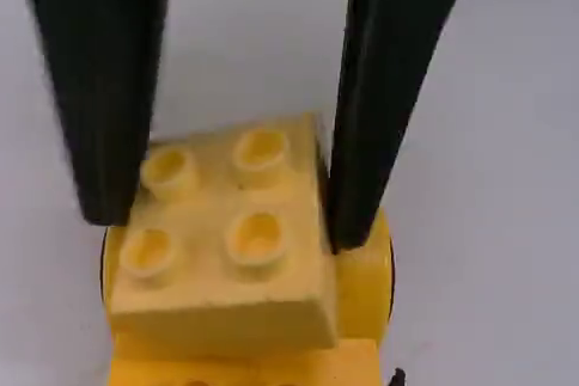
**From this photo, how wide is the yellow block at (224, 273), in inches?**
About 1.2 inches

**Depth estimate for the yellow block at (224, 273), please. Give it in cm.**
About 6.8 centimetres

